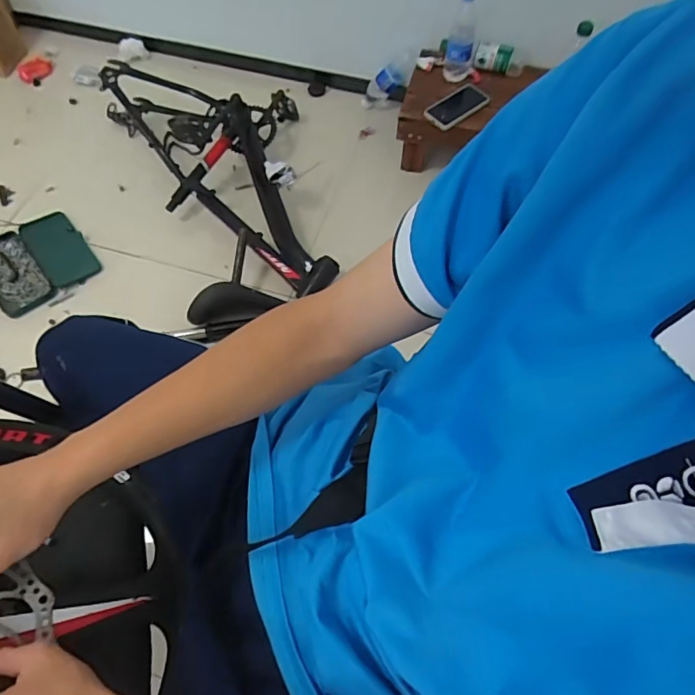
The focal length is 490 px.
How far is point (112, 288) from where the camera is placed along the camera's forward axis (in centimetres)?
123.0

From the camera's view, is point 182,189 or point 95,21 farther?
point 95,21

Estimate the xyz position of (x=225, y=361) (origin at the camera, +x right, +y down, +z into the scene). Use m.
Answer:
(-0.092, 0.011, 0.375)

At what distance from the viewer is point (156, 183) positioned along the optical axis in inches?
53.42

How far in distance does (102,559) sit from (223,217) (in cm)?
92.3

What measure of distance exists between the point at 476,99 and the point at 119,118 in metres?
1.004

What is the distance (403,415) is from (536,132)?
210 mm

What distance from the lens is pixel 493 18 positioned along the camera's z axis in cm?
125.1

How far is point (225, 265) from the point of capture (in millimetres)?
1261

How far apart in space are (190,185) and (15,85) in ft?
2.411

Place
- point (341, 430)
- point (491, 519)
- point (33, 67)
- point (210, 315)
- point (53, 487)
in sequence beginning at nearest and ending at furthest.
point (491, 519), point (53, 487), point (341, 430), point (210, 315), point (33, 67)

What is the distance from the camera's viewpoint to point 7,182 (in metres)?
1.387

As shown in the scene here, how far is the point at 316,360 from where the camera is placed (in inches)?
15.60

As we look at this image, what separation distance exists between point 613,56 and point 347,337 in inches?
9.34

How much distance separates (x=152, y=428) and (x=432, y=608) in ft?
0.775

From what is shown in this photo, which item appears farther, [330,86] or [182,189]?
[330,86]

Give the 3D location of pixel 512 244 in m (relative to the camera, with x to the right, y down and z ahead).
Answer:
(0.084, -0.053, 0.253)

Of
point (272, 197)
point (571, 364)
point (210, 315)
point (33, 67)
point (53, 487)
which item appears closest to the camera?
point (571, 364)

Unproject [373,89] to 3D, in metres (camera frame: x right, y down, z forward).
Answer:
(0.080, -0.796, 1.524)

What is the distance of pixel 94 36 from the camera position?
1.575 m

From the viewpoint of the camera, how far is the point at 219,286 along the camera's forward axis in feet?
3.584

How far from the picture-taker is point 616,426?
234 millimetres
